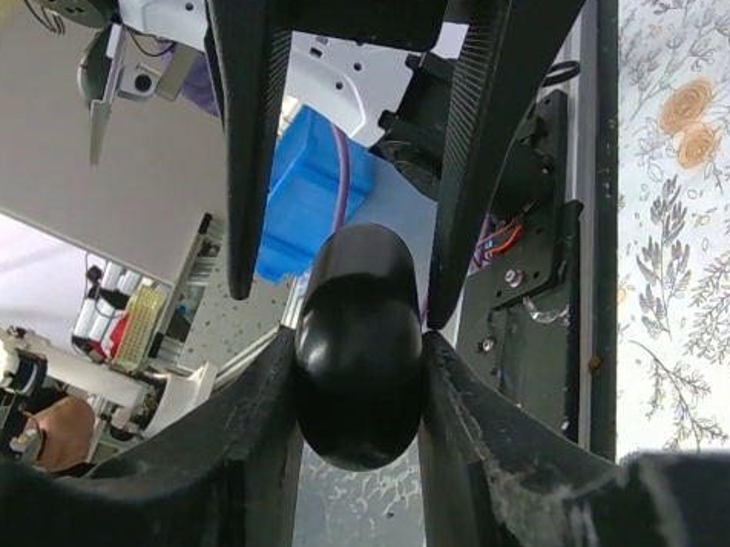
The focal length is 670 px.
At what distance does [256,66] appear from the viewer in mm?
122

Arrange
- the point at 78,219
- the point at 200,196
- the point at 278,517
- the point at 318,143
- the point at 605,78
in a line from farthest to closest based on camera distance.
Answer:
1. the point at 200,196
2. the point at 78,219
3. the point at 318,143
4. the point at 605,78
5. the point at 278,517

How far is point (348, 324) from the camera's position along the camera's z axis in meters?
0.12

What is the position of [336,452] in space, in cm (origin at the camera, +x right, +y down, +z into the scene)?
(-0.5, 3.2, 11.8)

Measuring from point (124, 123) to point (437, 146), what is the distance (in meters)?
2.13

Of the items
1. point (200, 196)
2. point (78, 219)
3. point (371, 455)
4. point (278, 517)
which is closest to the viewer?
point (278, 517)

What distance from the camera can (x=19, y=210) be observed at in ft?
6.98

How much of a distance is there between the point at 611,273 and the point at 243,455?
396 millimetres

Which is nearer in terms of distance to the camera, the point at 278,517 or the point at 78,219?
the point at 278,517

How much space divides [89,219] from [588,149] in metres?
2.03

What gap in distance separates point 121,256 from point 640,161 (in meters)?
2.06

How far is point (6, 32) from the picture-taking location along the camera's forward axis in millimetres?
2232

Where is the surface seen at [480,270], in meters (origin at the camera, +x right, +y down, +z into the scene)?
(0.096, -0.003, 0.554)

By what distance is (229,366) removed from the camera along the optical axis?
1.11 metres

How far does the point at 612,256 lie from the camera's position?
17.14 inches

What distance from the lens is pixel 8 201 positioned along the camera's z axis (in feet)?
6.96

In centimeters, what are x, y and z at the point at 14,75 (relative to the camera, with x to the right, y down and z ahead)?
(-118.6, -66.9, 220.7)

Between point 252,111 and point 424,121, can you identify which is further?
point 424,121

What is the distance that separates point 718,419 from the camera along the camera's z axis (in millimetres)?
321

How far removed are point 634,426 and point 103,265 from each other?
7.626 ft

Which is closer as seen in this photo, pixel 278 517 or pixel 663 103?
pixel 278 517

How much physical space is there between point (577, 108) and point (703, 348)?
266 mm

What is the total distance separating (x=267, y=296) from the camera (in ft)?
3.77
